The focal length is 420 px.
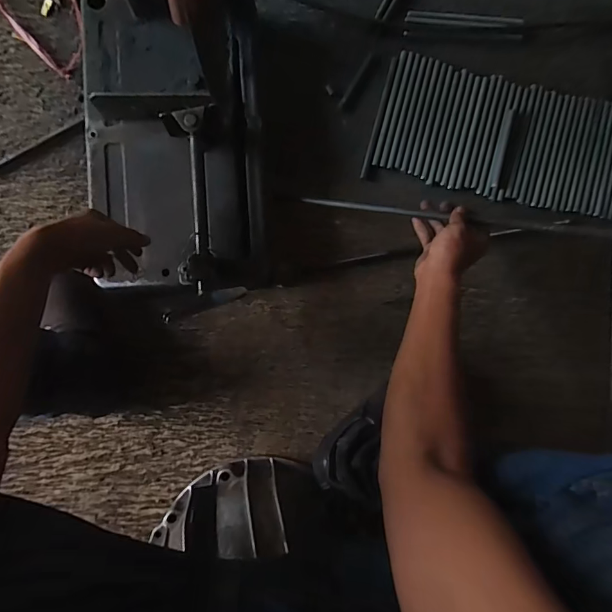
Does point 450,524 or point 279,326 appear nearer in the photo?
point 450,524

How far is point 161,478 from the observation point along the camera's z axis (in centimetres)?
66.6

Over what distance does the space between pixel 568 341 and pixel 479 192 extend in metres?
0.289

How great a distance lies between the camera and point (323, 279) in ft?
2.319

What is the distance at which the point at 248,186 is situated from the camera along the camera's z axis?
629 millimetres

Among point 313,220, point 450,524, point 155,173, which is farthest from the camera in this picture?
point 313,220

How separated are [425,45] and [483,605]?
2.576ft

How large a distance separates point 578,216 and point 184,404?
0.729 m

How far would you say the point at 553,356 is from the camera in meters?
0.703

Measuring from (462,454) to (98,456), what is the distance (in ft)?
1.821

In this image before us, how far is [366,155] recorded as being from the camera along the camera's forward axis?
2.306 feet

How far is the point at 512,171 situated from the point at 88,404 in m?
0.755

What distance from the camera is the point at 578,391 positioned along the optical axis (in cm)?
68.6

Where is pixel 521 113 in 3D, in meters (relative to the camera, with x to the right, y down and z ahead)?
(0.363, -0.324, 0.712)

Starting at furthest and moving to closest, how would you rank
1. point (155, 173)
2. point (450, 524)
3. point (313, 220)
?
point (313, 220) → point (155, 173) → point (450, 524)

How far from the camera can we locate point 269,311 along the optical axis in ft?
2.251

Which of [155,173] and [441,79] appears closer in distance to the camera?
[155,173]

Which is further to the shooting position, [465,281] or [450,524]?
[465,281]

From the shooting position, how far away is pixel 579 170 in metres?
0.723

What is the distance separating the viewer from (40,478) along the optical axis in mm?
655

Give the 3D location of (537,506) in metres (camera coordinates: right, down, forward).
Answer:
(0.182, 0.158, 0.333)

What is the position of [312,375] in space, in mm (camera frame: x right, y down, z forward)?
(10, 113, 692)

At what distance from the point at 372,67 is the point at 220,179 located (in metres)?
0.329
